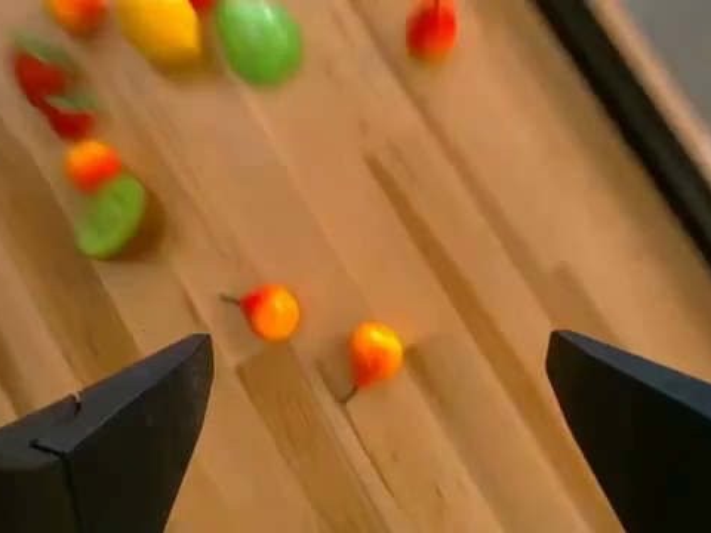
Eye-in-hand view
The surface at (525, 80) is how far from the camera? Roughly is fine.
Roughly 30 centimeters.
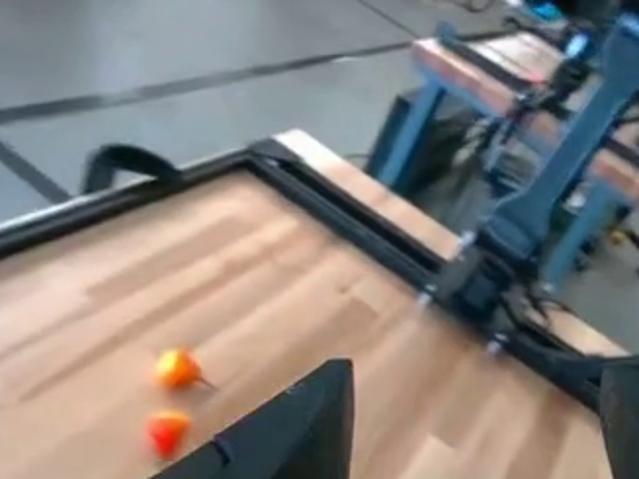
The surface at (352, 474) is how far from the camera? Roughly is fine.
Roughly 55 centimeters.
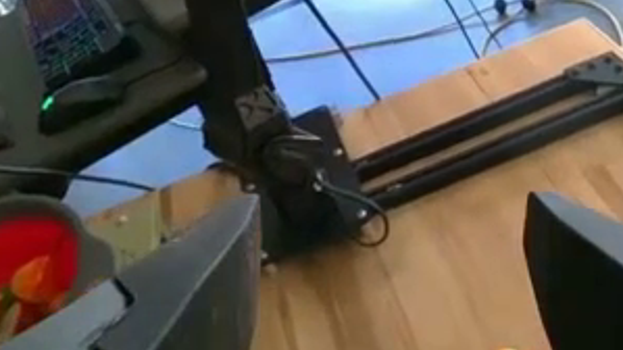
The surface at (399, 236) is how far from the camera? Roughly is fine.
Roughly 68 centimeters.
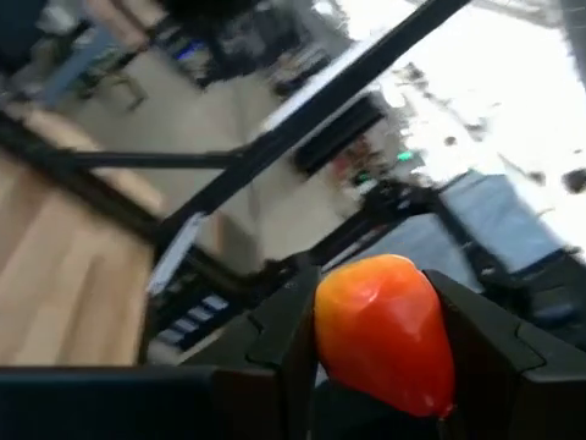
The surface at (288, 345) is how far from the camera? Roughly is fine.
Roughly 7 centimeters.
